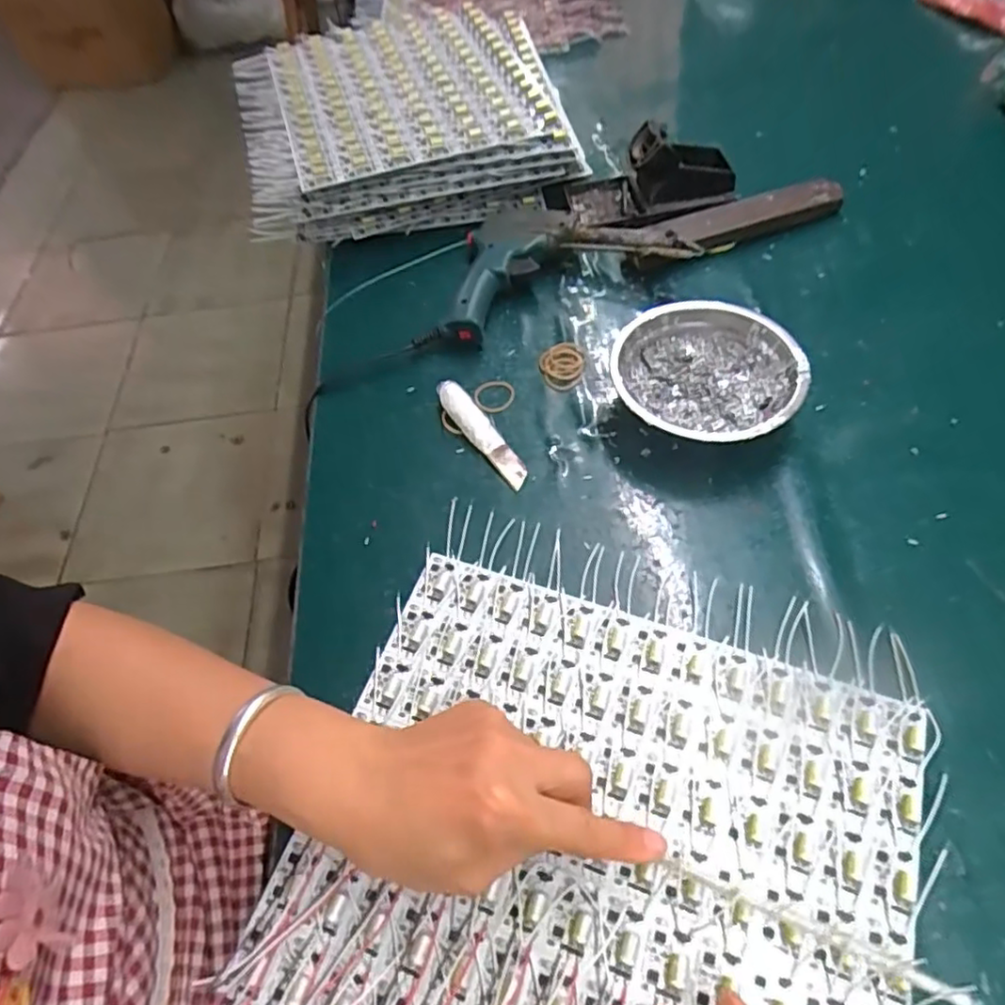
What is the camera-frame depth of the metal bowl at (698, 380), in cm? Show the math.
Edge pixels: (609, 371), (810, 371)
True size parallel to the image plane ≈ 14.2 cm
Size in pixels = 810 - 609 = 201 px
Focal length ≈ 640 px
Distance from the camera = focal length · true size / size in pixels = 640 · 14.2 / 201 = 45.2 cm
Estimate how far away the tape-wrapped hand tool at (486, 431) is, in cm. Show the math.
Edge pixels: (439, 383), (523, 484)
True size parallel to the image plane ≈ 9.5 cm
Size in pixels = √((523 - 439)² + (484 - 383)²) = 131 px
Distance from the camera = focal length · true size / size in pixels = 640 · 9.5 / 131 = 46.4 cm
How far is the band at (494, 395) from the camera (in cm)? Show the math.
Edge pixels: (473, 397), (515, 397)
True size parallel to the image plane ≈ 3.2 cm
Size in pixels = 515 - 473 = 42 px
Distance from the camera = focal length · true size / size in pixels = 640 · 3.2 / 42 = 48.8 cm
